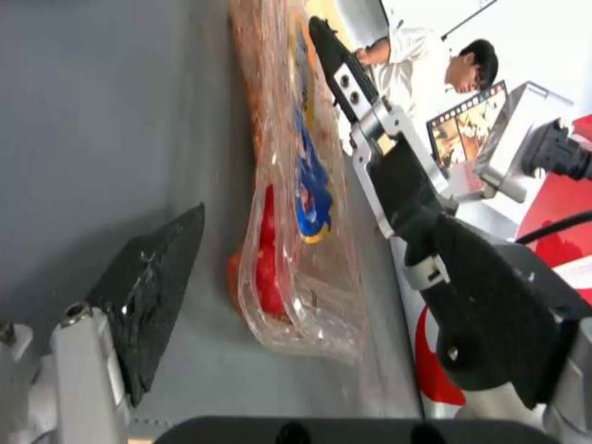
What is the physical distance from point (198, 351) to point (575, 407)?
4.57 inches

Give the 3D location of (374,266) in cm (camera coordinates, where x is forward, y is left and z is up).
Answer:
(36.2, -9.5, -3.9)

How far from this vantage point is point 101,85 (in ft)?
0.369

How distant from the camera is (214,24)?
192mm

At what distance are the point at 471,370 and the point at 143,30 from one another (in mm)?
221

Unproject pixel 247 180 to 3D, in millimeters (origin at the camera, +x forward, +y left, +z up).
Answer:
(183, 29, 19)

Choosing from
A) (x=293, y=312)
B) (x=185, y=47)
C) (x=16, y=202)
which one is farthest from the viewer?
(x=185, y=47)

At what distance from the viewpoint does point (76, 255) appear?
3.58 inches

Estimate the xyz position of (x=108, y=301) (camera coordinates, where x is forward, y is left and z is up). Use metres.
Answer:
(0.076, 0.048, -0.015)

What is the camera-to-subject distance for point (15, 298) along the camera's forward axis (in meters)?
0.077

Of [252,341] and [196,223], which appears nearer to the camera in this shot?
[196,223]

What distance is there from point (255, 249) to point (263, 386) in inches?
2.23

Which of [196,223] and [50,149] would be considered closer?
[50,149]

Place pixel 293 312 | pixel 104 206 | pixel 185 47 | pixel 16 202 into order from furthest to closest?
pixel 185 47
pixel 293 312
pixel 104 206
pixel 16 202

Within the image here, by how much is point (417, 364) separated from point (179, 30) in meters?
0.376

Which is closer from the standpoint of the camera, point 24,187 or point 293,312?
point 24,187

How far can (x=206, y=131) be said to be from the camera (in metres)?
0.159

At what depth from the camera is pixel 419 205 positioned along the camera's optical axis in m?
0.154

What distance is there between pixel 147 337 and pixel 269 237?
5.8cm

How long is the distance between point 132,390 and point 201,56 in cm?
14.1

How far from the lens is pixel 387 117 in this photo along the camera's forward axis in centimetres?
17.9

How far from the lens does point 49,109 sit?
0.095 metres

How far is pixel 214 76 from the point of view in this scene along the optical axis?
0.177 metres
